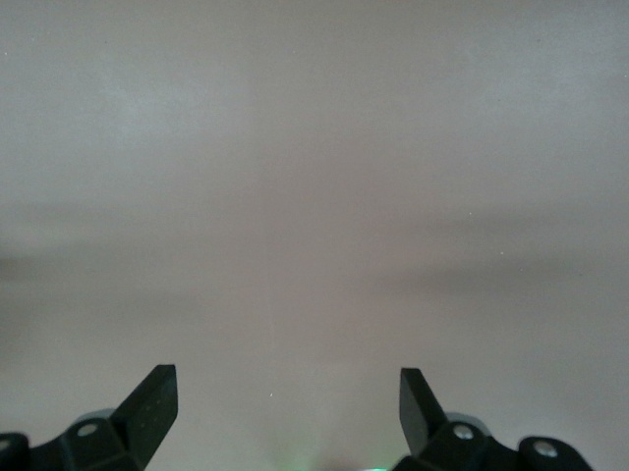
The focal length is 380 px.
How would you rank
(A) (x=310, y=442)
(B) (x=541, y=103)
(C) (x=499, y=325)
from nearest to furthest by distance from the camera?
1. (B) (x=541, y=103)
2. (C) (x=499, y=325)
3. (A) (x=310, y=442)

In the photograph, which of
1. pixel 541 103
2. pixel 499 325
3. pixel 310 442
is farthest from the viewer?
pixel 310 442

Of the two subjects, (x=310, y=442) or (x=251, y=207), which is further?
(x=310, y=442)

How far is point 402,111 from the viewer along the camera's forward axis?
1.701 ft

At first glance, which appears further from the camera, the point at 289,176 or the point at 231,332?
the point at 231,332

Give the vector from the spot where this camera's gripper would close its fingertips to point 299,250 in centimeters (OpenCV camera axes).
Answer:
(-1.6, -3.9, 40.2)

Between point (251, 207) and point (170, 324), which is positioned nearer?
point (251, 207)

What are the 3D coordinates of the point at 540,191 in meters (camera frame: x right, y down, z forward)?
(0.319, -0.065, 0.540)

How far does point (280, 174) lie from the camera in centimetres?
54.0

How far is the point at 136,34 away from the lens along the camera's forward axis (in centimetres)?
50.1

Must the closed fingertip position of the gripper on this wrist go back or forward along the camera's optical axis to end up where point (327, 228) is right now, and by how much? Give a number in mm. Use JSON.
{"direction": "forward", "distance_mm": 393}

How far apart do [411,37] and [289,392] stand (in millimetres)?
559

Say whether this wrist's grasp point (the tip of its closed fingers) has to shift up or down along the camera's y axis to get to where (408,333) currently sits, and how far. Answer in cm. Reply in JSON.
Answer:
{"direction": "down", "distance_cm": 9.0}

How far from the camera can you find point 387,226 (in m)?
0.555

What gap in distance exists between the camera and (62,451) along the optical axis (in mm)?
100

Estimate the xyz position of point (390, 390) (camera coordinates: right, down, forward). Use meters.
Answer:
(0.120, 0.249, 0.616)

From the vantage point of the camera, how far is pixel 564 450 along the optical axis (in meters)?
0.093

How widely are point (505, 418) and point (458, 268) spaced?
279mm

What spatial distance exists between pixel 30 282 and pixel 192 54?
0.426 metres

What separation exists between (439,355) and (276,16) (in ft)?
1.799

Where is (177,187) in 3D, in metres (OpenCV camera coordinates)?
(-0.201, -0.071, 0.547)

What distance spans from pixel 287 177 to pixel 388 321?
0.883ft

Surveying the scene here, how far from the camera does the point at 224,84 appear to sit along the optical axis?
51.4 centimetres

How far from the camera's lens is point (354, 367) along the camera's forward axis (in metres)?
0.608

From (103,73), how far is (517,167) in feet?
1.925

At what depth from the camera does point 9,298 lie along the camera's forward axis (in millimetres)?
590

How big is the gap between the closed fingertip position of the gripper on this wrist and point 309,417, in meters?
0.526
